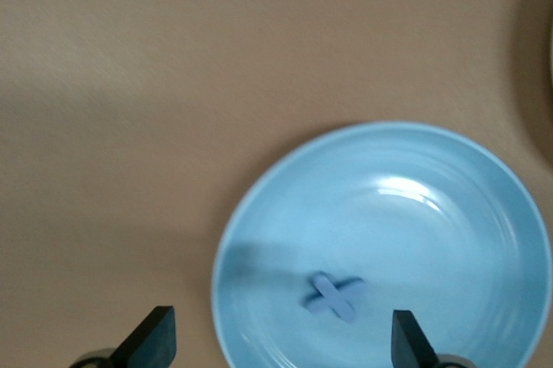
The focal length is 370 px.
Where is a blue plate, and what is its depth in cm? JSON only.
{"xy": [406, 211], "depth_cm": 22.6}
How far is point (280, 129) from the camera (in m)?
0.216
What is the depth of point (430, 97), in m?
0.219
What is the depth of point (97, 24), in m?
0.199
